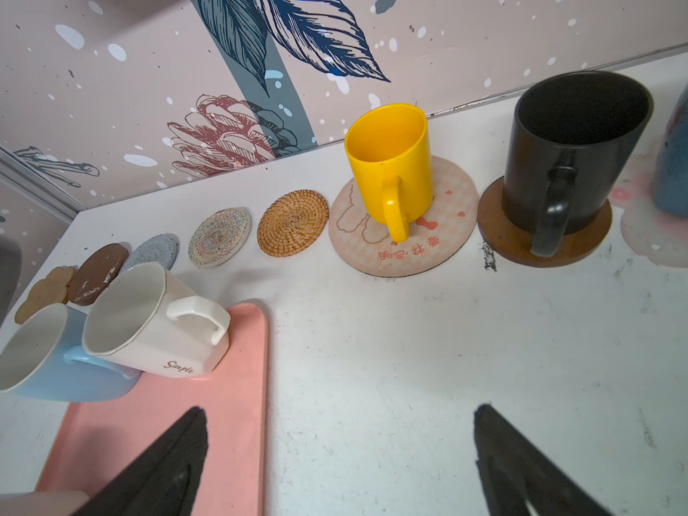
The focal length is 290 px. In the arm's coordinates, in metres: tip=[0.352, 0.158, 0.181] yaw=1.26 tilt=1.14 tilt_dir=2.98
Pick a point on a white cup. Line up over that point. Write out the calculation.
White cup: at (151, 321)
Where the gripper would land: (406, 457)
Gap right in the picture ≈ -0.178 m
Gap up in the picture ≈ 0.084 m
Picture right, in the arm's axes = (cos(yaw), sin(yaw)) = (cos(1.26), sin(1.26)) = (0.306, 0.952)
Picture up, in the arm's axes = (-sin(yaw), cos(yaw)) = (-0.952, 0.306)
Move = gap right × picture right + gap up × picture up = -0.178 × (0.306, 0.952) + 0.084 × (-0.952, 0.306) = (-0.134, -0.144) m
Target = tip + move = (0.352, 0.158) + (-0.134, -0.144) = (0.218, 0.014) m
Length of the move = √((-0.134)² + (-0.144)²) = 0.197 m
Lined up before moving (within 0.02 m)? 0.197 ≥ 0.02, so no
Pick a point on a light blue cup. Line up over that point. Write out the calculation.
Light blue cup: at (48, 357)
Where the gripper would land: (406, 457)
Gap right in the picture ≈ -0.301 m
Gap up in the picture ≈ 0.074 m
Picture right, in the arm's axes = (cos(yaw), sin(yaw)) = (cos(1.26), sin(1.26)) = (0.306, 0.952)
Picture up, in the arm's axes = (-sin(yaw), cos(yaw)) = (-0.952, 0.306)
Move = gap right × picture right + gap up × picture up = -0.301 × (0.306, 0.952) + 0.074 × (-0.952, 0.306) = (-0.163, -0.264) m
Target = tip + move = (0.352, 0.158) + (-0.163, -0.264) = (0.189, -0.106) m
Length of the move = √((-0.163)² + (-0.264)²) = 0.310 m
Lined up before moving (within 0.02 m)? 0.310 ≥ 0.02, so no
